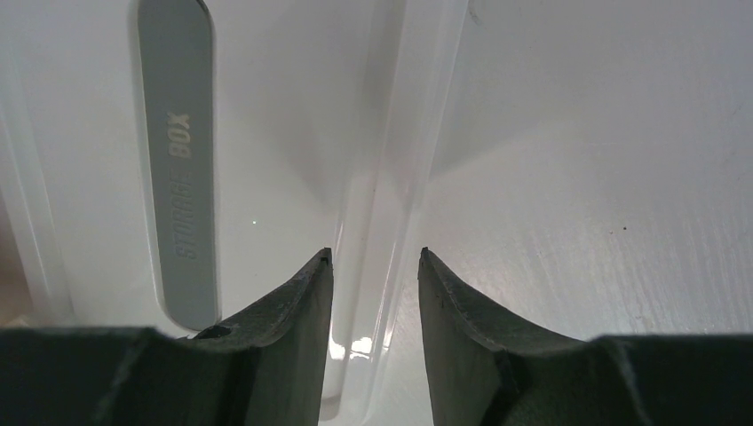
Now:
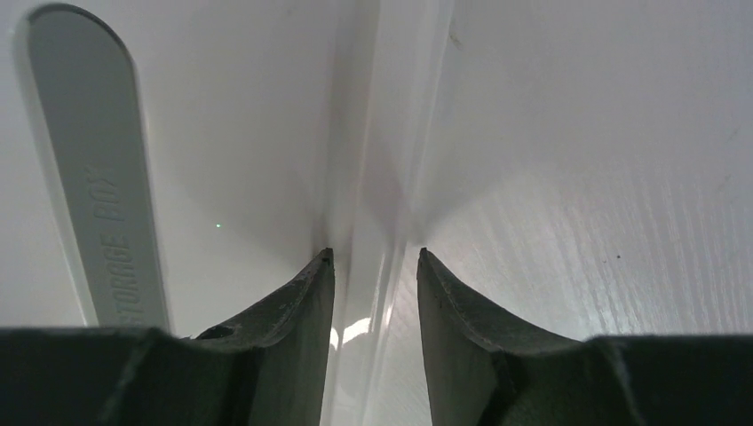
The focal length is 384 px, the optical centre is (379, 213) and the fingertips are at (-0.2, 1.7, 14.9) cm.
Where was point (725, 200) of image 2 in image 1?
[731, 175]
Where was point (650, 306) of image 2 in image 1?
[658, 283]
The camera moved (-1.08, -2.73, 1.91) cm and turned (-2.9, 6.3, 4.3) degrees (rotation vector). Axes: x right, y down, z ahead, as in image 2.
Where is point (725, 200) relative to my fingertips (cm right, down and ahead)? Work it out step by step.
In image 1: (731, 175)
Lens distortion: small
Corrected for the turn = (731, 175) rotated by (2.9, -6.3, -4.3) degrees = (658, 137)
Parallax in x = 658 − 725 = -67 px
Pixels from centre = 658 − 379 = 279 px
Depth = (focal length × move right − pixels from centre × move ahead) ÷ parallax = (384 × (-1.08) − 279 × 1.91) ÷ (-67) = (-414.72 − 532.89) ÷ (-67) = -947.61 ÷ (-67) = 14.1 cm
Right of the camera ≈ 12.9 cm
Down from the camera ≈ -0.5 cm
From the fingertips = (right, down, depth) − fingertips = (12.9, -0.5, 14.1) − (-0.2, 1.7, 14.9) = (13.1, -2.2, -0.8) cm
Is that point where the fingertips would close? no
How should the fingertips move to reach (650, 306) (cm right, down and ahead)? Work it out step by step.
In image 1: (658, 283)
Lens distortion: small
Corrected for the turn = (658, 283) rotated by (2.9, -6.3, -4.3) degrees = (600, 241)
Parallax in y = 241 − 306 = -65 px
Pixels from centre = 241 − 213 = 28 px
Depth = (focal length × move down − pixels from centre × move ahead) ÷ parallax = (384 × (-2.73) − 28 × 1.91) ÷ (-65) = (-1048.32 − 53.48) ÷ (-65) = -1101.8 ÷ (-65) = 17.0 cm
Right of the camera ≈ 12.2 cm
Down from the camera ≈ 4.2 cm
From the fingertips = (right, down, depth) − fingertips = (12.2, 4.2, 17.0) − (-0.2, 1.7, 14.9) = (12.4, 2.5, 2.1) cm
Is that point where the fingertips would close? no
